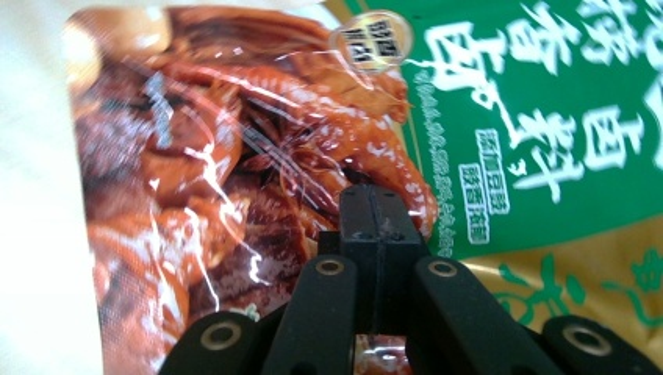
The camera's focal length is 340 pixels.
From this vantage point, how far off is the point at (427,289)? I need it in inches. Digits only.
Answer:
2.5
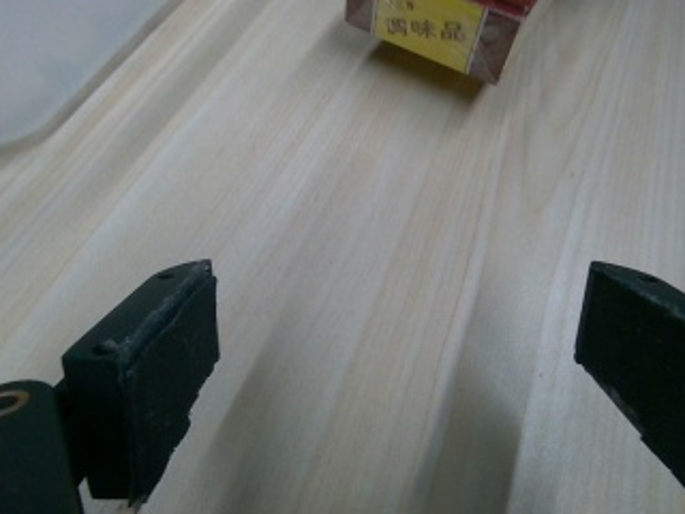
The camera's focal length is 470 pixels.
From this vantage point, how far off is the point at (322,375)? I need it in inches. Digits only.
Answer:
4.8
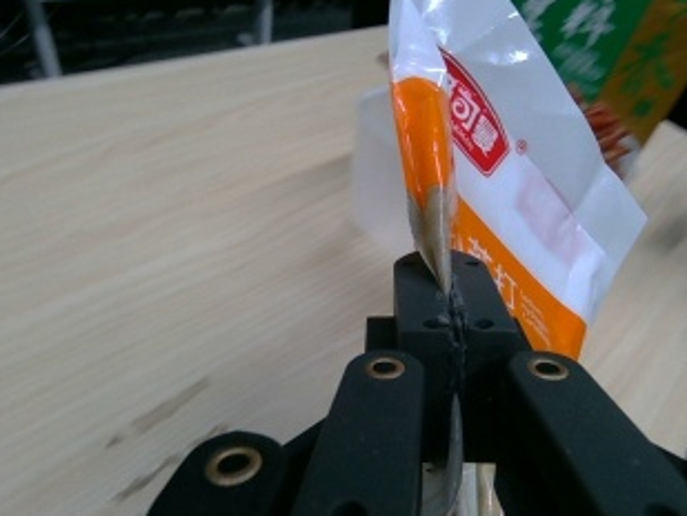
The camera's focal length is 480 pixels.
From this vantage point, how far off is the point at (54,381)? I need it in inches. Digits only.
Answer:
9.7
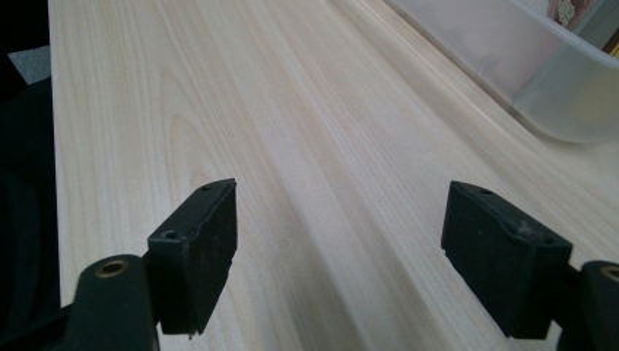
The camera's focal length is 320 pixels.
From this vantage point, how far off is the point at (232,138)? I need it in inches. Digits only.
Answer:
6.7
